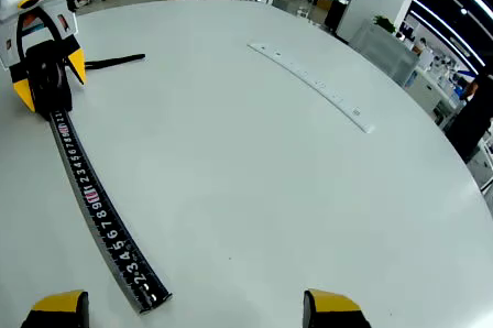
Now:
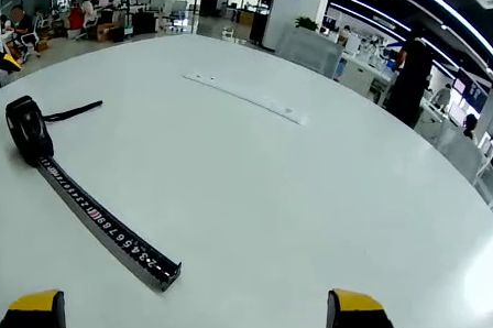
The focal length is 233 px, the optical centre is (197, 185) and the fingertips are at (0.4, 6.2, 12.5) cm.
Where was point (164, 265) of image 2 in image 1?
[153, 286]
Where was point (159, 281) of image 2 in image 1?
[141, 304]
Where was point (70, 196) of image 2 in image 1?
[71, 166]
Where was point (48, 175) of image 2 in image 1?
[57, 134]
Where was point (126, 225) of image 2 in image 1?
[122, 219]
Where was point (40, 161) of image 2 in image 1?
[53, 115]
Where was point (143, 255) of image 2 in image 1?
[132, 266]
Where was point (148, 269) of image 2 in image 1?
[132, 285]
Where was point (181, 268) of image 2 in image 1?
[174, 291]
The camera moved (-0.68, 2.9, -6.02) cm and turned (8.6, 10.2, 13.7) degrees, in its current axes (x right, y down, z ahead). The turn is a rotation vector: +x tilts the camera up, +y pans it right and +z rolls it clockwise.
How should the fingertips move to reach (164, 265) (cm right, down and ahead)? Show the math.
Match in image 1: (153, 286)
Lens distortion: small
Without the rotation = (153, 286) rotated by (-8.6, -10.2, -13.7) degrees = (136, 351)
Parallax in y = 351 − 265 = 86 px
Pixels from centre = 351 − 185 = 166 px
Depth = (focal length × move down − pixels from centre × move ahead) ÷ parallax = (233 × 2.9 − 166 × (-6.02)) ÷ 86 = (675.7 − (-999.32)) ÷ 86 = 1675.02 ÷ 86 = 19.5 cm
Right of the camera ≈ -2.9 cm
Down from the camera ≈ 7.1 cm
Offset = (right, down, depth) − fingertips = (-2.9, 7.1, 19.5) − (0.4, 6.2, 12.5) = (-3.3, 0.9, 7.0) cm
Between the fingers? no
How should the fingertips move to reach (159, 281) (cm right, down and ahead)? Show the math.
Match in image 1: (141, 304)
Lens distortion: too large to triangulate
Depth by eye ≈ 17.8 cm
Right of the camera ≈ -3.1 cm
Down from the camera ≈ 7.9 cm
Offset = (right, down, depth) − fingertips = (-3.1, 7.9, 17.8) − (0.4, 6.2, 12.5) = (-3.5, 1.7, 5.3) cm
Between the fingers? no
